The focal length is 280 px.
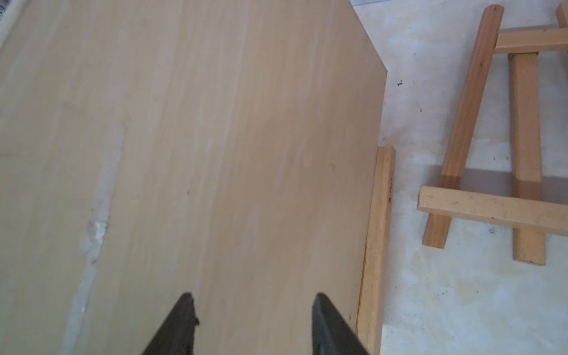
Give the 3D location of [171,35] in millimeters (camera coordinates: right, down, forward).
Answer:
(-52, -60, 118)

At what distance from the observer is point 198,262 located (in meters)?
0.137

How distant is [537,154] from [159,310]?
0.371 m

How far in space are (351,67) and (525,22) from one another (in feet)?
0.887

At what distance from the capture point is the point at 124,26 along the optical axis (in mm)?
101

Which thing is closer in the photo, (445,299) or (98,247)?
(98,247)

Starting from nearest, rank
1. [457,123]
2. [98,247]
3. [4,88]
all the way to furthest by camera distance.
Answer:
[4,88], [98,247], [457,123]

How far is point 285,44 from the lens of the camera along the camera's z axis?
18.2 cm

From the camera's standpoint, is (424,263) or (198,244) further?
(424,263)

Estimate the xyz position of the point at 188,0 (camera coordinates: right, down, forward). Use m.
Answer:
(-0.046, -0.079, 0.124)

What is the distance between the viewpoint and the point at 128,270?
0.361 feet

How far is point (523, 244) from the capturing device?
0.300m

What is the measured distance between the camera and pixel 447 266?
1.056ft

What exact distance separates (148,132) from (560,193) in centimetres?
38.4

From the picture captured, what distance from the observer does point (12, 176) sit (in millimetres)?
78

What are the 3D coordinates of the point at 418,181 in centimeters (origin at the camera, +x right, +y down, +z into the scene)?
(15.4, 0.2, 35.3)

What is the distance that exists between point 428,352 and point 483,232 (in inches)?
4.91

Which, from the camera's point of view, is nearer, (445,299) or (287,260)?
(287,260)

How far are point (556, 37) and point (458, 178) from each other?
0.174m

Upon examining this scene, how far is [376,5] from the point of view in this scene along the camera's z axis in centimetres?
44.3

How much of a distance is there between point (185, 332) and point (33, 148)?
73 millimetres

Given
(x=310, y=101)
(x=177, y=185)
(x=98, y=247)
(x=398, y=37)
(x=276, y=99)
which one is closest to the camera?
(x=98, y=247)

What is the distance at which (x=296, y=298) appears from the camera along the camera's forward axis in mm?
208
